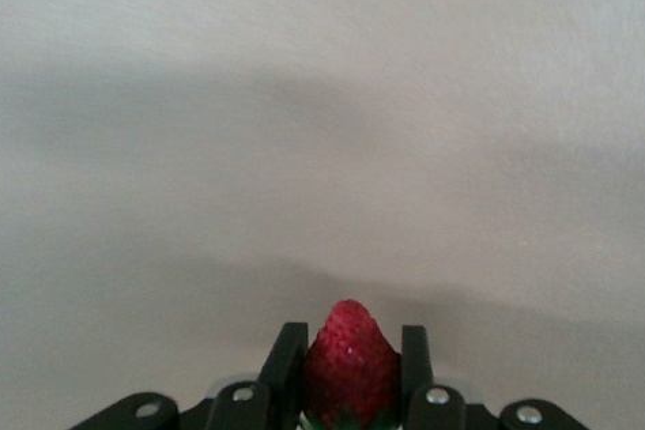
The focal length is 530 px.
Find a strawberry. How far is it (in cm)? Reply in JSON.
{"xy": [350, 385], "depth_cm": 13.1}
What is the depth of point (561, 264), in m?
0.192
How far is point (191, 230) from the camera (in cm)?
20.1
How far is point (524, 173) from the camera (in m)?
0.187
